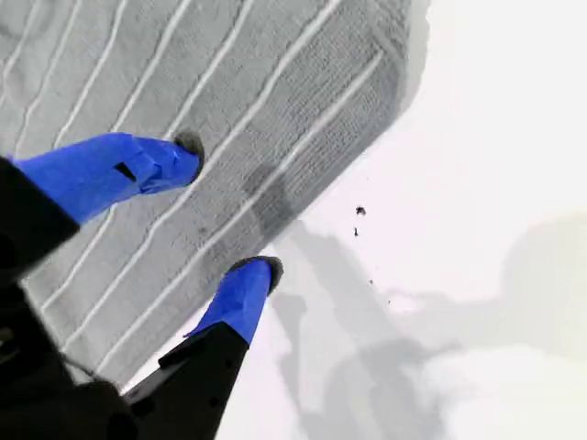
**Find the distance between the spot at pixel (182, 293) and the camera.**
Around 8.1 inches.

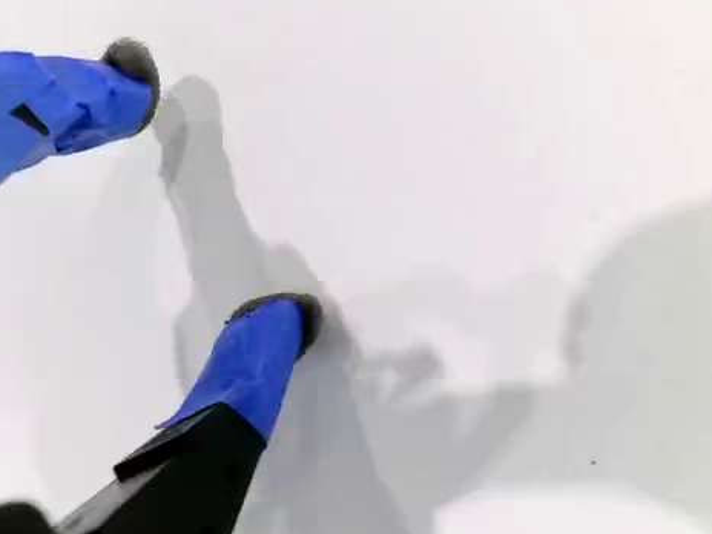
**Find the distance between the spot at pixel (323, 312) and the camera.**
Around 5.8 inches.

